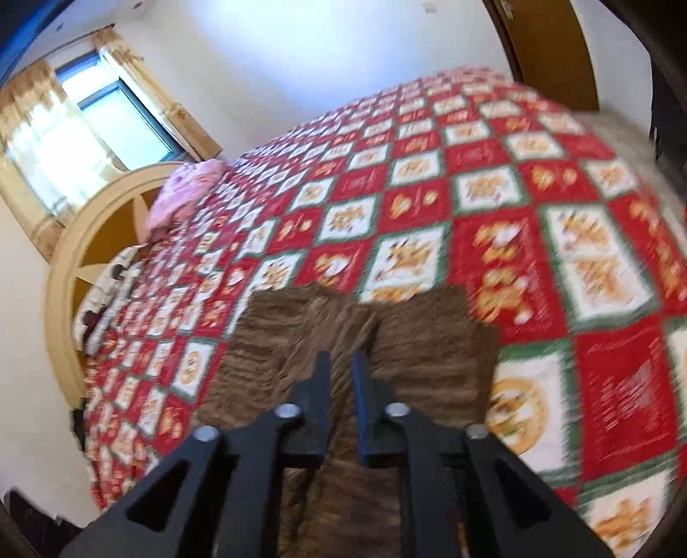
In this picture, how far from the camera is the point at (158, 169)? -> 1370 mm
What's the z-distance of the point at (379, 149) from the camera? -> 463 mm
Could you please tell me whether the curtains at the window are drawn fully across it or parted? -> Parted
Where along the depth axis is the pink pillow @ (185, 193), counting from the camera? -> 1200 mm
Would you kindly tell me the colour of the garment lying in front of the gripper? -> The garment is brown.
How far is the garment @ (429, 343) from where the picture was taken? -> 167 mm
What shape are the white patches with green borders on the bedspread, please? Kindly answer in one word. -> Square
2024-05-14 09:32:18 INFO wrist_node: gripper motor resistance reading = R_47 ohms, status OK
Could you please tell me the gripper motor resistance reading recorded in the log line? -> The gripper motor resistance reading is R_47 ohms.
